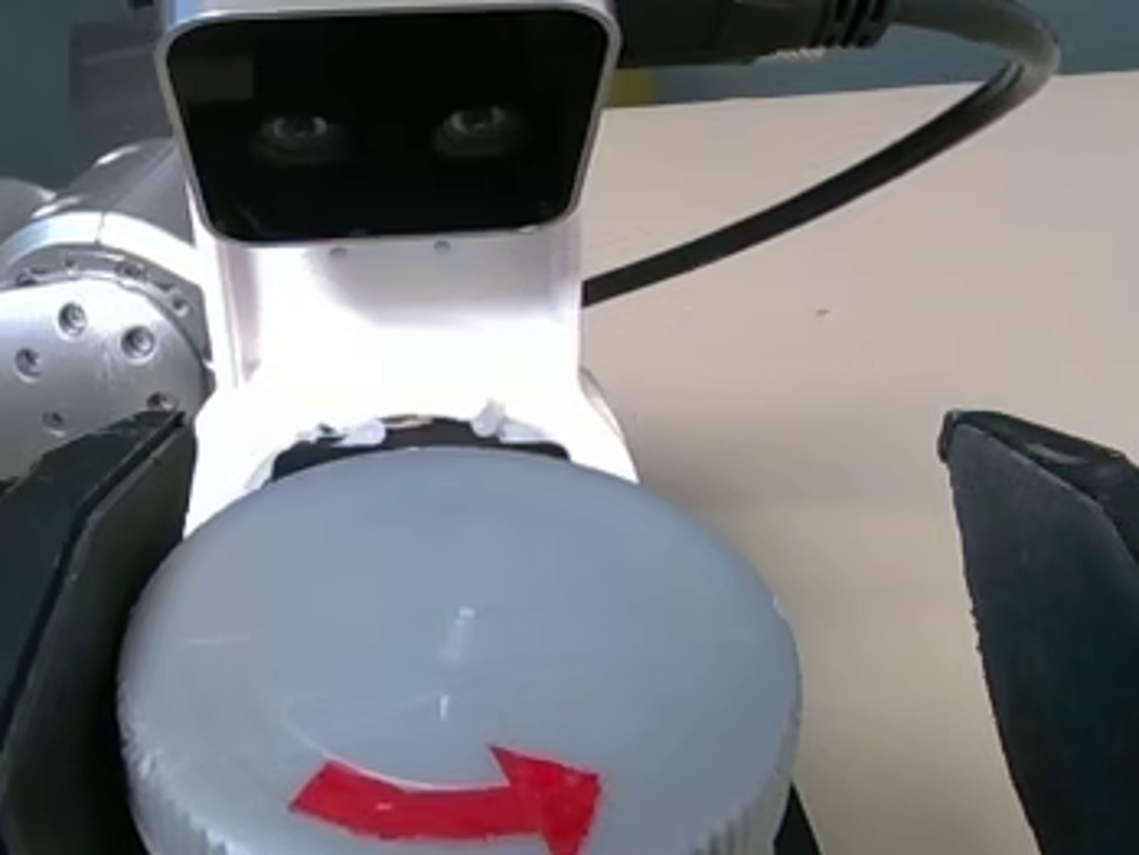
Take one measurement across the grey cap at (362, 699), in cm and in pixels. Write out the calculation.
Real span ~ 5.1 cm
Endpoints: (121, 665), (790, 760)
Span in pixels = sqrt((790 - 121)**2 + (760 - 665)**2) = 676 px
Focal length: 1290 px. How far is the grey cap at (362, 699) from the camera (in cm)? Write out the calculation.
Depth = focal length * real span / span in pixels = 1290 * 5.1 / 676 = 9.7 cm
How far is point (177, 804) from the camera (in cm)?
8.8
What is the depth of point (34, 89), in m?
1.117
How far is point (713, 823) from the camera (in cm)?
8.8
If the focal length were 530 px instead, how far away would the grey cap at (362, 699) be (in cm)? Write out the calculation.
Depth = focal length * real span / span in pixels = 530 * 5.1 / 676 = 4.0 cm
